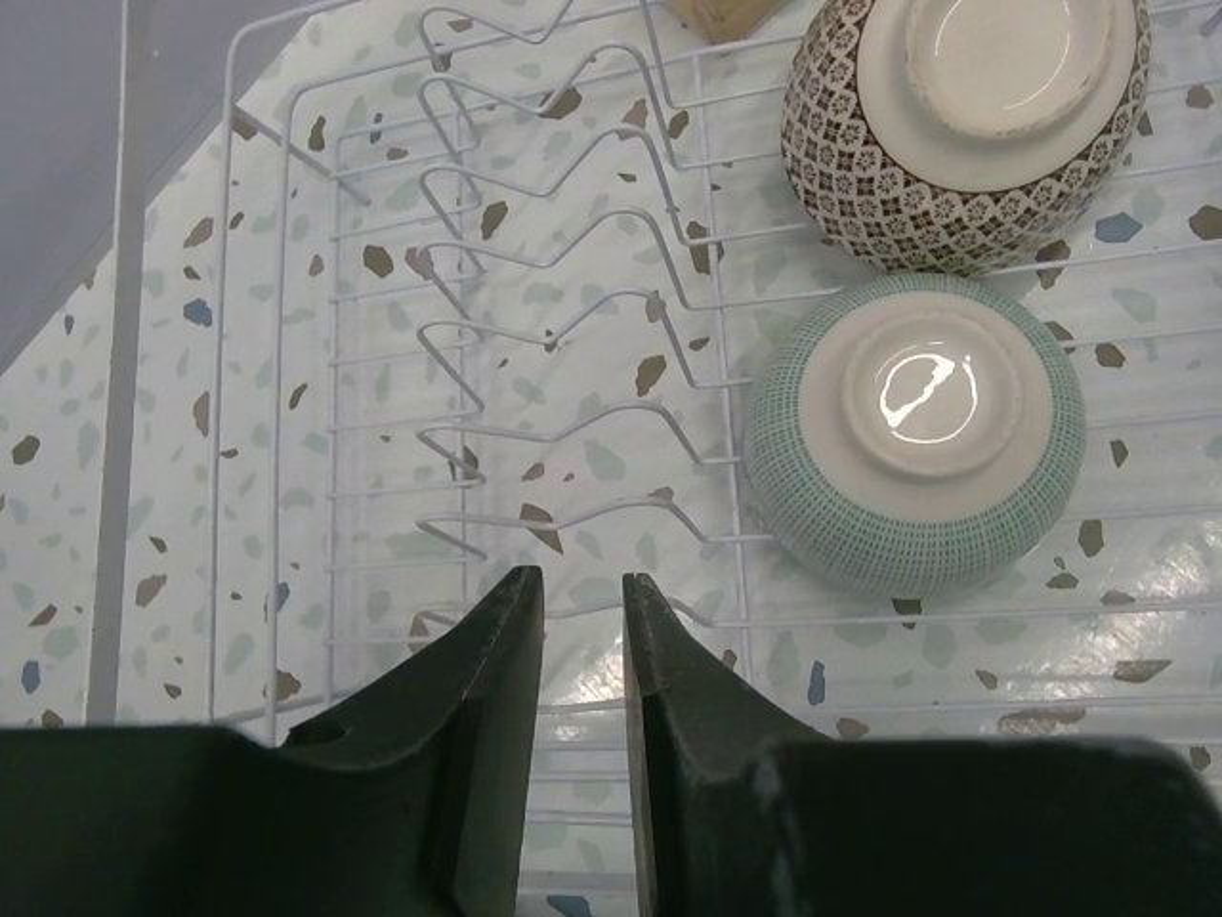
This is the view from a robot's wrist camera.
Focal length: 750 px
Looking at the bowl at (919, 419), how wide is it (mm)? Best guess: 104 mm.
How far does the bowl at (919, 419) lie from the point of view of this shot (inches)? Estimated at 8.1 in.
